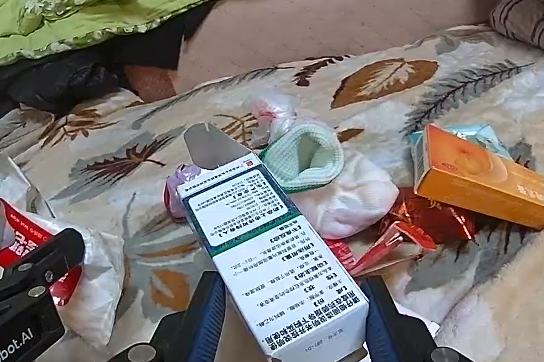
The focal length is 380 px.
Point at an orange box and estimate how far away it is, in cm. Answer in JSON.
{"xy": [458, 172], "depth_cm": 20.4}
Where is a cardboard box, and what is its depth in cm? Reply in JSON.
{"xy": [304, 311], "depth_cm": 10.1}
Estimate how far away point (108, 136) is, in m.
0.489
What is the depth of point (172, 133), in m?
0.442
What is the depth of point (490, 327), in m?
0.168
